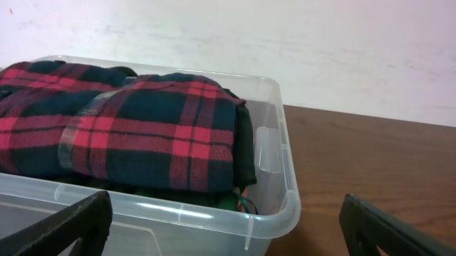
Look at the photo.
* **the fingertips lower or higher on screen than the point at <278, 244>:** higher
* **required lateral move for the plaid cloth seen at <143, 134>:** left
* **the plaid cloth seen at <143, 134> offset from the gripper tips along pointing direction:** 9.0 centimeters
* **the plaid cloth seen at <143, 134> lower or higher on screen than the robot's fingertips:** higher
